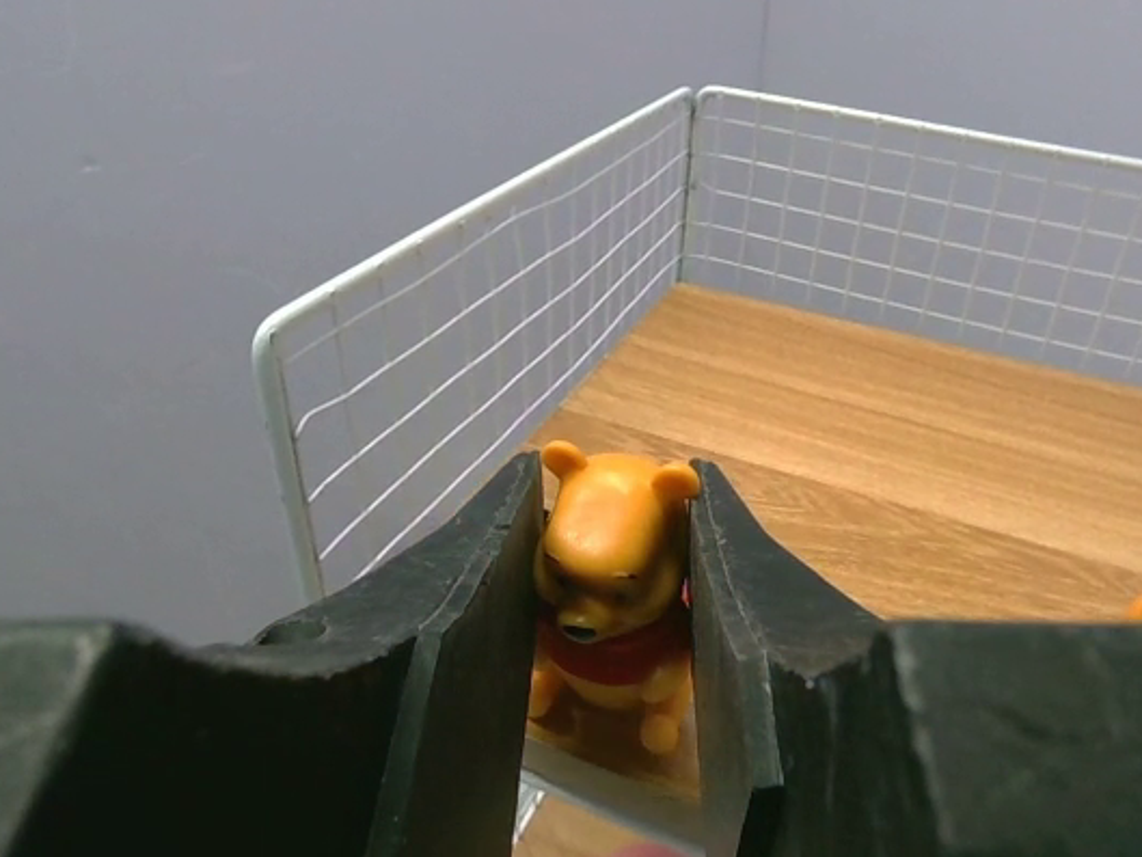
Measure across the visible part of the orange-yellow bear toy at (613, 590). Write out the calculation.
Actual size ≈ 4.1 cm
Edges: (608, 709), (619, 454)
Size in pixels = √((619 − 608)² + (709 − 454)²) = 255 px
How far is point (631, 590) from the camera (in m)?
0.119
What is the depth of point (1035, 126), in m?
0.581
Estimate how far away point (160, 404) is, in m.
0.460
